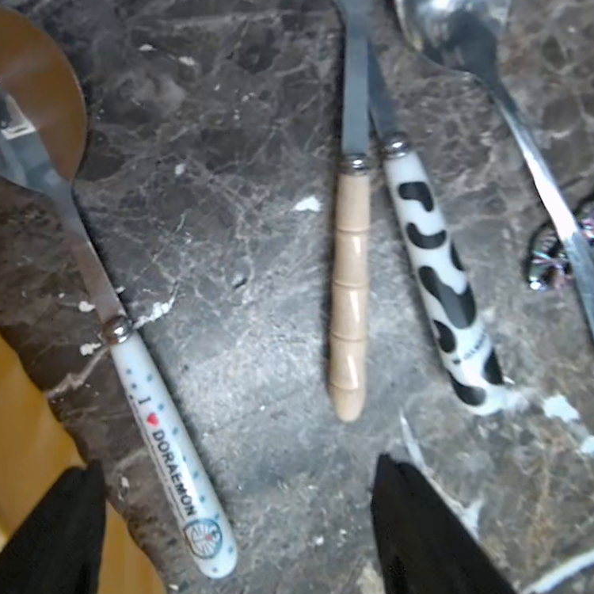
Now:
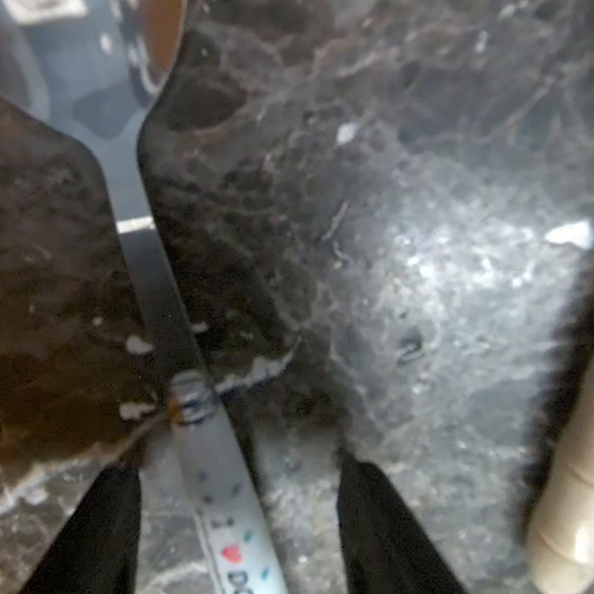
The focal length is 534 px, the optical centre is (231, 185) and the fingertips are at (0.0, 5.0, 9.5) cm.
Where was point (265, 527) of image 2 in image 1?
[175, 408]
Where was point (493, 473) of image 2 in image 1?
[303, 355]
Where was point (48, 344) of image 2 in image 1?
[34, 314]
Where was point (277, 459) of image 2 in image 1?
[177, 366]
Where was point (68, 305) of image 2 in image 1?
[43, 288]
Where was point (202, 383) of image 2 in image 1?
[125, 323]
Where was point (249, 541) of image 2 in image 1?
[162, 409]
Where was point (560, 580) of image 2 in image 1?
[350, 408]
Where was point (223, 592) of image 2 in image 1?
[155, 454]
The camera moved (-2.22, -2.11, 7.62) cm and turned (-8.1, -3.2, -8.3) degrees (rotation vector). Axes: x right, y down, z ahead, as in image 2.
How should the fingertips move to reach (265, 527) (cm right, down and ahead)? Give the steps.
Match in image 1: (175, 408)
Lens distortion: small
Corrected for the turn = (175, 408) rotated by (8.1, 3.2, 8.3) degrees = (182, 315)
Disparity in y = 315 - 527 = -212 px
Pixels from centre = 315 - 185 = 130 px
Depth = (focal length × move down - pixels from centre × move ahead) / disparity = (534 × (-2.11) - 130 × 7.62) / (-212) = (-1126.74 - 990.6) / (-212) = -2117.34 / (-212) = 10.0 cm
Right of the camera ≈ 0.6 cm
Down from the camera ≈ 6.0 cm
From the fingertips = (right, down, depth) - fingertips = (0.6, 6.0, 10.0) - (0.0, 5.0, 9.5) = (0.6, 1.0, 0.5) cm
Between the fingers? maybe
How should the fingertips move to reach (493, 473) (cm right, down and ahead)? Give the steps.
Match in image 1: (303, 355)
Lens distortion: small
Corrected for the turn = (303, 355) rotated by (8.1, 3.2, 8.3) degrees = (311, 287)
Disparity in y = 287 - 473 = -186 px
Pixels from centre = 287 - 185 = 102 px
Depth = (focal length × move down - pixels from centre × move ahead) / disparity = (534 × (-2.11) - 102 × 7.62) / (-186) = (-1126.74 - 777.24) / (-186) = -1903.98 / (-186) = 10.2 cm
Right of the camera ≈ 5.1 cm
Down from the camera ≈ 5.1 cm
From the fingertips = (right, down, depth) - fingertips = (5.1, 5.1, 10.2) - (0.0, 5.0, 9.5) = (5.1, 0.1, 0.7) cm
Between the fingers? no
